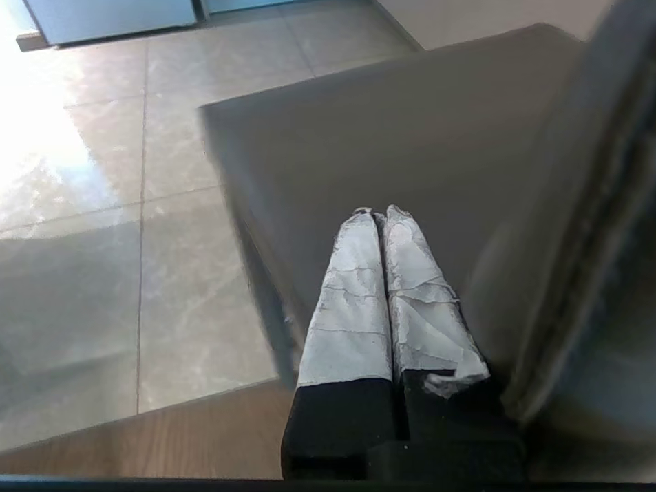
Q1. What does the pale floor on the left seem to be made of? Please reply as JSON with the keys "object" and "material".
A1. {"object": "pale floor", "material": "glossy stone or ceramic tiles"}

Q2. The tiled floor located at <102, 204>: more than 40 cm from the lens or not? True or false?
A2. true

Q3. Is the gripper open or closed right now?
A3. The gripper is closed, or very nearly so, with its two fingers side by side.

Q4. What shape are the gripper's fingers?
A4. They are long and taper toward narrow tips.

